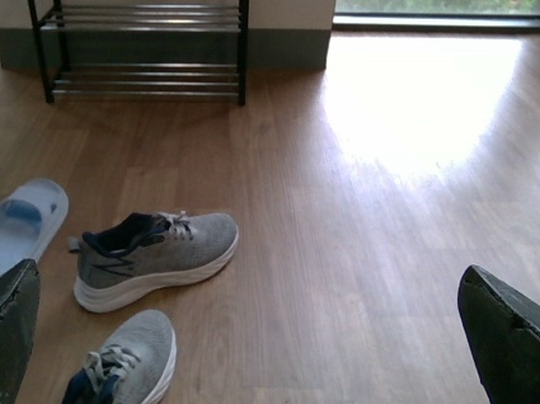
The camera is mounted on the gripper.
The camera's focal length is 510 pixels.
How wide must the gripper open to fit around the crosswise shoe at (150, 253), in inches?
4.2 in.

